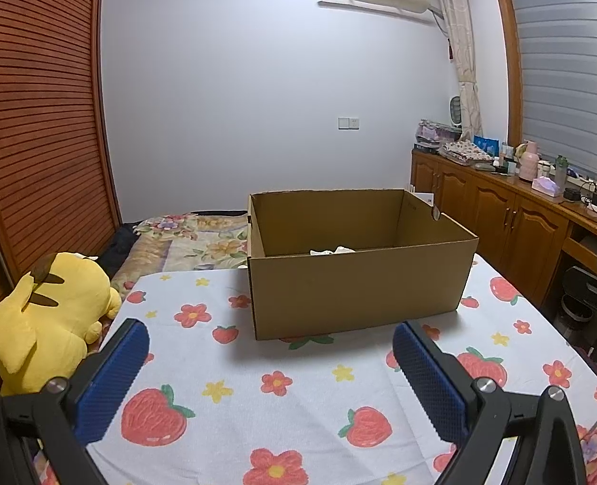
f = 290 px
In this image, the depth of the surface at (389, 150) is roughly 222.4 cm.
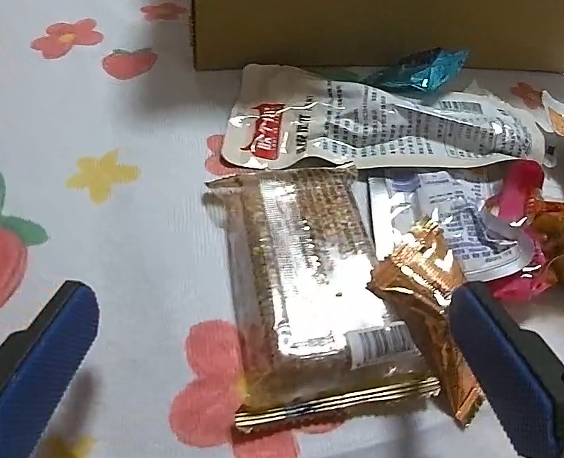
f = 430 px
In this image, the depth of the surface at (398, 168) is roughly 18.9 cm.
